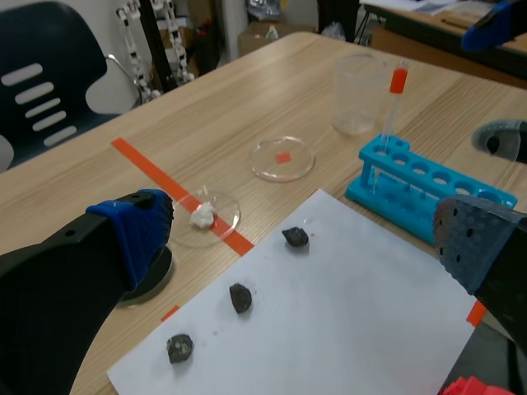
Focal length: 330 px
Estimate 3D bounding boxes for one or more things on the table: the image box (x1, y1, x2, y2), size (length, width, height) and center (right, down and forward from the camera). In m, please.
- blue test tube rack: [345, 135, 517, 244]; [0.148, 0.070, 0.073]; [0.172, -0.007, 0.347] m

